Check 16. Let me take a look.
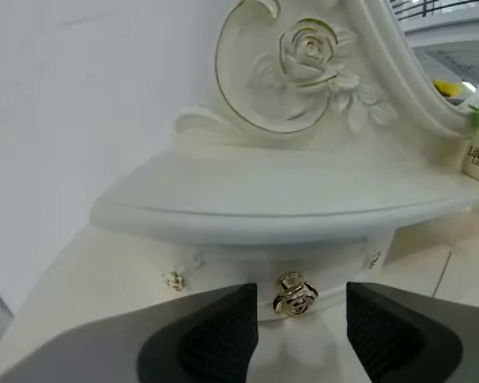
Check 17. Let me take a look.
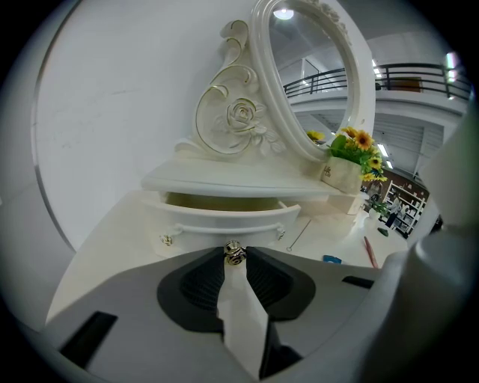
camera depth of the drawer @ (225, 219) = 3.9in.
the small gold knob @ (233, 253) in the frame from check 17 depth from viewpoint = 4.1in.
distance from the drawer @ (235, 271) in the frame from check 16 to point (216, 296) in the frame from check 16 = 1.0in.
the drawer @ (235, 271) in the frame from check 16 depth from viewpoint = 4.5in.
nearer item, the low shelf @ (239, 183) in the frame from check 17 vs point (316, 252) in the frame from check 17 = The low shelf @ (239, 183) in the frame from check 17.
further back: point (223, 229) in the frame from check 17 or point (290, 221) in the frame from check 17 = Point (290, 221) in the frame from check 17.
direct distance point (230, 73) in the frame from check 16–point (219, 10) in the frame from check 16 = 2.7in.
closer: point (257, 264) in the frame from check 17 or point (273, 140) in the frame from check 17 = Point (257, 264) in the frame from check 17.
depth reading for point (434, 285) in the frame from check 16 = 4.6in.
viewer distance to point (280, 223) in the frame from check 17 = 4.7in.
